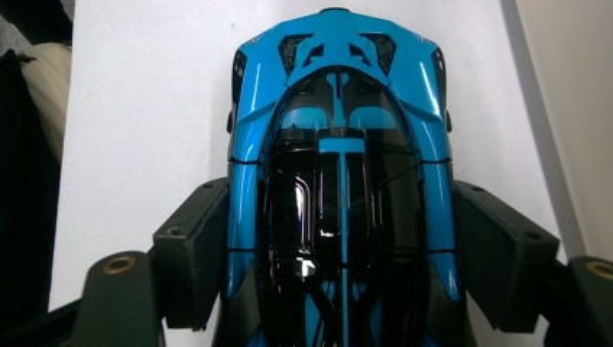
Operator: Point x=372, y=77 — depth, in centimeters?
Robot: 8.7cm.
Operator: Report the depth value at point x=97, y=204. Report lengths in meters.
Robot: 0.112m.
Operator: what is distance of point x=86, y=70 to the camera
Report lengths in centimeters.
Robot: 12.7cm.
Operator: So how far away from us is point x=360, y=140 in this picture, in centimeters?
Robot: 8.0cm.
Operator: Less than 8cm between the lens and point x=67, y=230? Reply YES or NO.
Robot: NO.
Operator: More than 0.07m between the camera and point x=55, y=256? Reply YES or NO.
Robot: YES.
